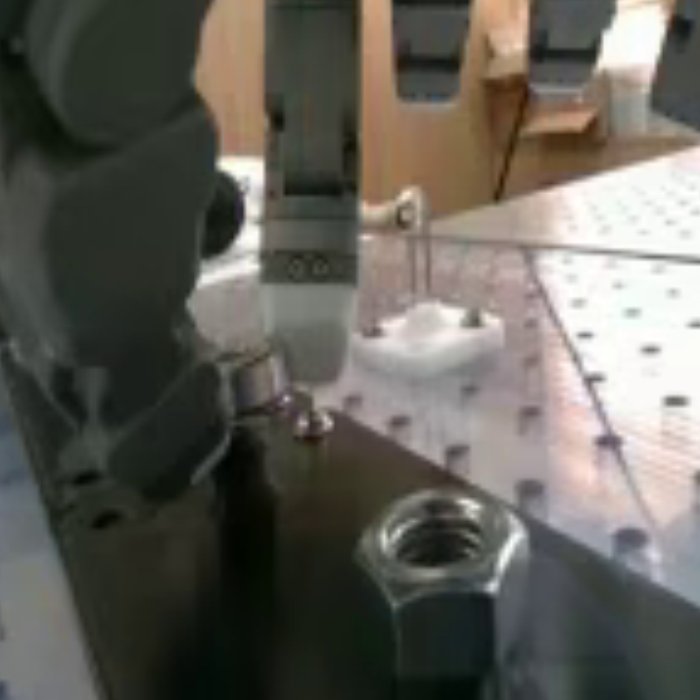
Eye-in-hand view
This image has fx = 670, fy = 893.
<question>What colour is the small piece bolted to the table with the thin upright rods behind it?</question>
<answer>White.</answer>
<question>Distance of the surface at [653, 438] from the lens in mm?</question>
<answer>146</answer>
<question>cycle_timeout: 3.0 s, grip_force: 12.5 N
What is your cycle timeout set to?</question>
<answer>The cycle timeout is set to 3.0 s.</answer>
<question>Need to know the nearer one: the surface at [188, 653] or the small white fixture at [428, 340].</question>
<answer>surface at [188, 653]</answer>
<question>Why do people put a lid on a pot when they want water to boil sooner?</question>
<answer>The lid traps heat and steam, so the water warms up faster.</answer>
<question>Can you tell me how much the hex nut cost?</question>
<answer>I can't tell what the nut cost just by looking at it.</answer>
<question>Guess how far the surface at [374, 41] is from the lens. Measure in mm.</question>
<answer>2928</answer>
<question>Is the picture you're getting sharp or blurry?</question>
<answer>It's rather blurry, with soft edges and little fine detail.</answer>
